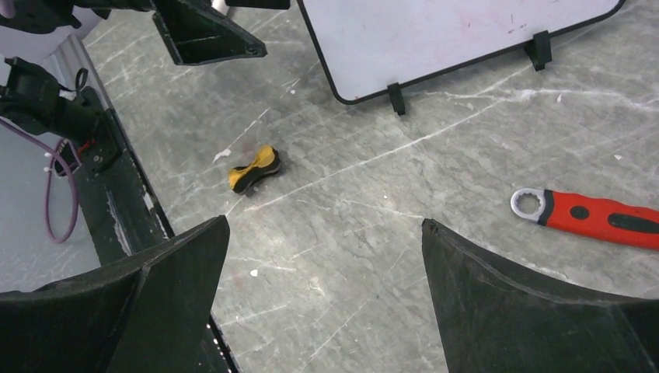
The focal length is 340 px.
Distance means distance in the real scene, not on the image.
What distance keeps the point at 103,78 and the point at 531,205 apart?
745 mm

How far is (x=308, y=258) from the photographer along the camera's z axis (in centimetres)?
38.7

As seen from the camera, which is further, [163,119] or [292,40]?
[163,119]

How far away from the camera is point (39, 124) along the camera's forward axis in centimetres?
50.1

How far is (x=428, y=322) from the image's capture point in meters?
0.32

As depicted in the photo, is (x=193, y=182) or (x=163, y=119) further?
(x=163, y=119)

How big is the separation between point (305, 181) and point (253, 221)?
0.278 ft

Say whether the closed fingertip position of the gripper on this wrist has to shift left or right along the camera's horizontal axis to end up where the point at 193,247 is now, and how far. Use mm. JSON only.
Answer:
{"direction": "left", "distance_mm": 42}

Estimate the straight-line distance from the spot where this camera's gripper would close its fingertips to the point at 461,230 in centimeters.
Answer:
23.1

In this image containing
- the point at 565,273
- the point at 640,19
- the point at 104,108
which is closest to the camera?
the point at 565,273

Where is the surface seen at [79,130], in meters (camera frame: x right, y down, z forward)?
(-0.428, -0.092, 0.558)

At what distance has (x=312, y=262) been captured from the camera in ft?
1.26

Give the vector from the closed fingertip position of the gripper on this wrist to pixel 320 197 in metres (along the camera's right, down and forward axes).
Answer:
(-0.012, -0.003, 0.254)

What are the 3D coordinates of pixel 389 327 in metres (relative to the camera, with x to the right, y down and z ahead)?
(0.054, 0.142, 0.335)

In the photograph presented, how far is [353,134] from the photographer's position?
41.2 cm

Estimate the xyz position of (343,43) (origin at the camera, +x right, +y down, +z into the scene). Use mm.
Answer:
(8, -154, 366)

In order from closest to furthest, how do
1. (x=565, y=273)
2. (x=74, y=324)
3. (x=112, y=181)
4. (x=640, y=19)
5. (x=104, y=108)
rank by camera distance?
(x=74, y=324)
(x=565, y=273)
(x=640, y=19)
(x=112, y=181)
(x=104, y=108)

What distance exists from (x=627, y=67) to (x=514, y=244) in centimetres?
20.6

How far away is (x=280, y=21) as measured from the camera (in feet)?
1.68

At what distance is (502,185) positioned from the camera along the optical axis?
33.5cm

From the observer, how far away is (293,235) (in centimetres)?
40.2

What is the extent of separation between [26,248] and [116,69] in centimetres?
35.3

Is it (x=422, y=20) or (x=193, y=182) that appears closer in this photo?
(x=422, y=20)

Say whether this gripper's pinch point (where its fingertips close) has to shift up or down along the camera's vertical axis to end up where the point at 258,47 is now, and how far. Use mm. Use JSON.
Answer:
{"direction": "up", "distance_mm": 149}

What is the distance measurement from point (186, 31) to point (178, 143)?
247 millimetres

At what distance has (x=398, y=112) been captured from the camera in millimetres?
393

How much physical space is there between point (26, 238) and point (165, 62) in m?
0.39
